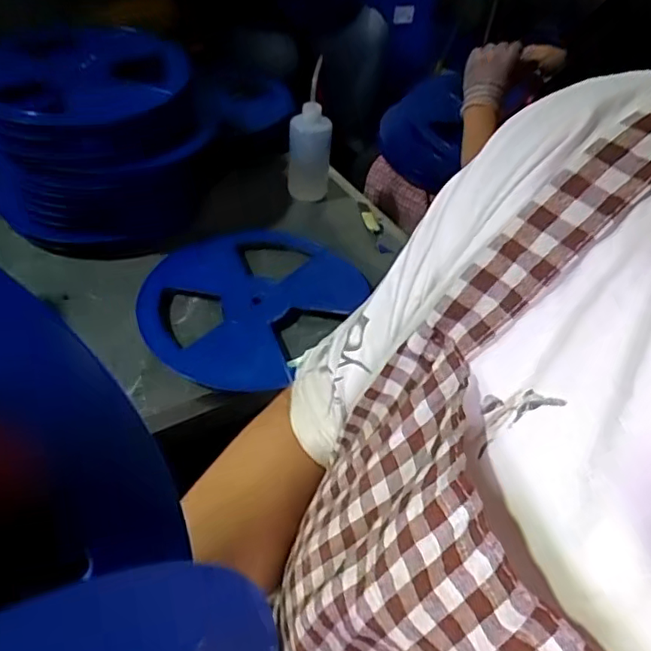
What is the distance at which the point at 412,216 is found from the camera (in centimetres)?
111.4

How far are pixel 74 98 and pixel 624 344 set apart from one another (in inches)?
33.99

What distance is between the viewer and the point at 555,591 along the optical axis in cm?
18.4

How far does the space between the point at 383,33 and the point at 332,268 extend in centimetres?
125.1

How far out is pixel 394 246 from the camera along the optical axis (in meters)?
0.964

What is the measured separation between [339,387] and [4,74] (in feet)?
3.029

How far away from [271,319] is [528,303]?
62.2 centimetres

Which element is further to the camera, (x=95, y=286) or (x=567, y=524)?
(x=95, y=286)

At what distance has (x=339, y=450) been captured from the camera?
299 mm

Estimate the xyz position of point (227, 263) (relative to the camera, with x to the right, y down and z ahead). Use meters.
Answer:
(-0.150, -0.096, 0.898)

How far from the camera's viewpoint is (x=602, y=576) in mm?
174

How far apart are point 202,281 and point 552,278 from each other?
2.299 feet

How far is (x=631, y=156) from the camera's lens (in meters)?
0.202

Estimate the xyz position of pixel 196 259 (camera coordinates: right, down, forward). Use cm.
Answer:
(-19.8, -10.2, 89.9)

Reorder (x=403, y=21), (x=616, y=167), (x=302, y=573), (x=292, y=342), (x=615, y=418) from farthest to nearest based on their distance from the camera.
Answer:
1. (x=403, y=21)
2. (x=292, y=342)
3. (x=302, y=573)
4. (x=616, y=167)
5. (x=615, y=418)

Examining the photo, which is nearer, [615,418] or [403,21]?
[615,418]

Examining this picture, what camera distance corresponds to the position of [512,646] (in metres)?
0.166

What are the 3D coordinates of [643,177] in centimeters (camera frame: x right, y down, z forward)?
(10.7, -5.0, 19.8)

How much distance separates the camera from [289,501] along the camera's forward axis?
0.313 m

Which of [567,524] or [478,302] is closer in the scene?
[567,524]

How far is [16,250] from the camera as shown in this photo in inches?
34.92

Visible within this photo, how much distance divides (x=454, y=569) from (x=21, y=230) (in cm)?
90.1

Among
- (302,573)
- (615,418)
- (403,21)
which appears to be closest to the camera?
(615,418)
